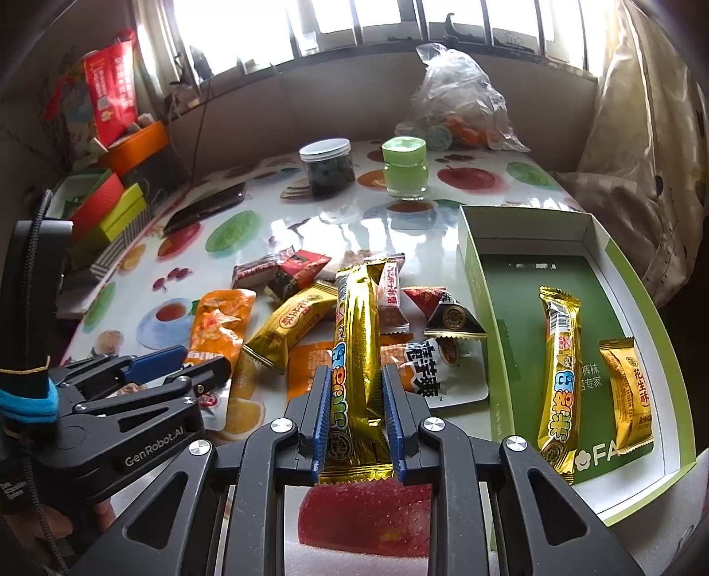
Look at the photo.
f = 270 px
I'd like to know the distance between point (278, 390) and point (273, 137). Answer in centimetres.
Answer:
About 58.7 cm.
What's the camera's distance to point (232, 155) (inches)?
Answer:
About 21.8 in.
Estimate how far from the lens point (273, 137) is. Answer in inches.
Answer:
About 20.9 in.
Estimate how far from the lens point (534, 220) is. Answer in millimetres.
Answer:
About 201 mm.
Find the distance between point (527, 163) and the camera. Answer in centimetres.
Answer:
About 34.1 cm.
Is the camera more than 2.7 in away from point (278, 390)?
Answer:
Yes.
